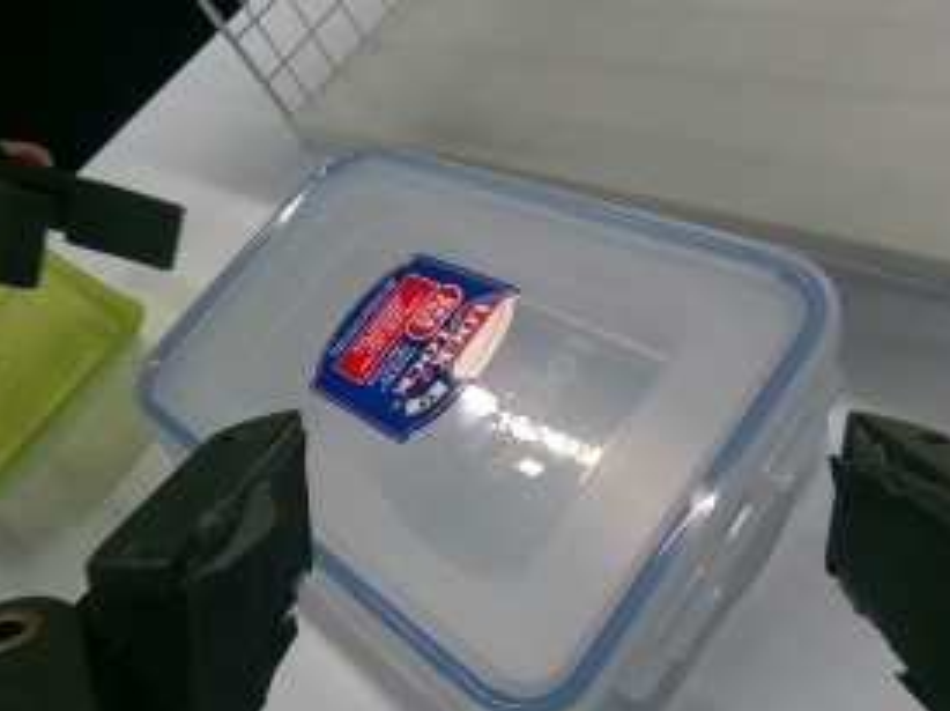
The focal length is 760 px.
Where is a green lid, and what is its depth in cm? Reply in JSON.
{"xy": [1, 362], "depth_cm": 33.7}
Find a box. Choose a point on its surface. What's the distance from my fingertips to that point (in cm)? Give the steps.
Where the fingertips would meet: at (564, 459), depth ≈ 11.2 cm
Box: at (549, 355), depth ≈ 18.3 cm
Forward = object depth - fingertip depth = 18.3 - 11.2 = 7.1 cm
Right of the fingertips ≈ 0.2 cm
Down from the fingertips ≈ -2.1 cm
Straight-line distance = sqrt(forward^2 + right^2 + down^2) = sqrt(7.1^2 + 0.2^2 + (-2.1)^2) = 7.4 cm
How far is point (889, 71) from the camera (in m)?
0.265
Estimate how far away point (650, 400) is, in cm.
16.8
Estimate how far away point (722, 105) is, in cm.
28.9
